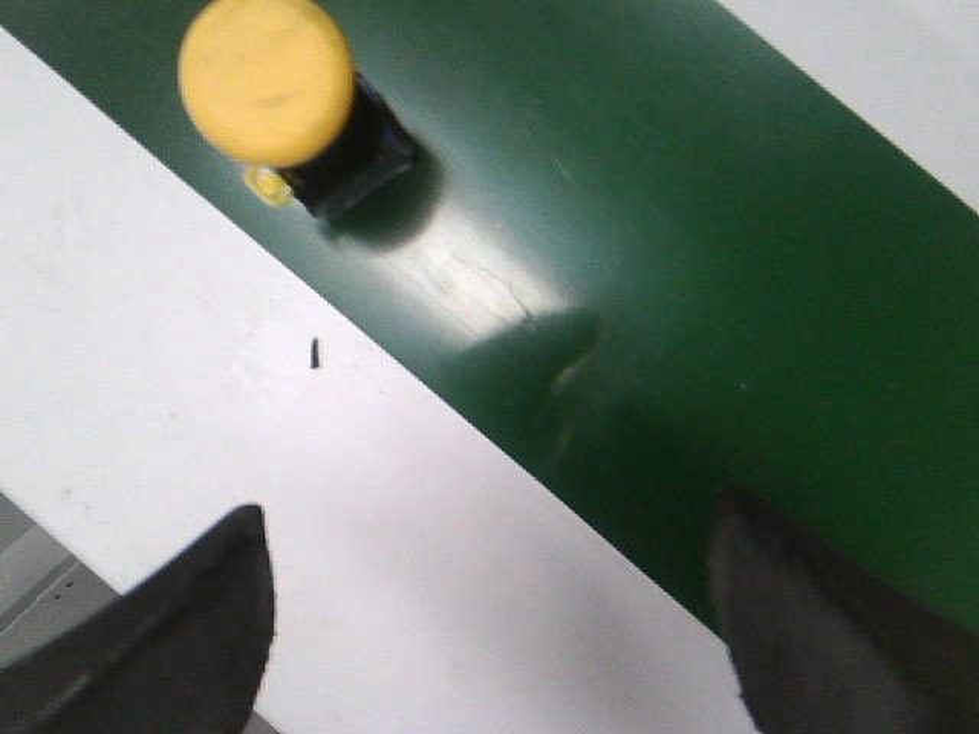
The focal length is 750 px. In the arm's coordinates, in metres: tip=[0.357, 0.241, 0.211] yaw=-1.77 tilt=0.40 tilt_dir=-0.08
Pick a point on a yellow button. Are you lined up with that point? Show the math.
Yellow button: at (266, 64)
Spot straight below the gripper: (520, 467)
Gap right in the picture ≈ -0.041 m
Gap up in the picture ≈ 0.085 m
Picture right, in the arm's axes = (cos(yaw), sin(yaw)) = (cos(-1.77), sin(-1.77)) = (-0.198, -0.980)
Picture up, in the arm's axes = (-sin(yaw), cos(yaw)) = (0.980, -0.198)
Move = gap right · picture right + gap up · picture up = -0.041 · (-0.198, -0.980) + 0.085 · (0.980, -0.198) = (0.091, 0.023) m
Goal = tip + move = (0.357, 0.241) + (0.091, 0.023) = (0.448, 0.264) m
Distance to move = √(0.091² + 0.023²) = 0.094 m
Lined up (within 0.02 m)? 0.094 ≥ 0.02, so no
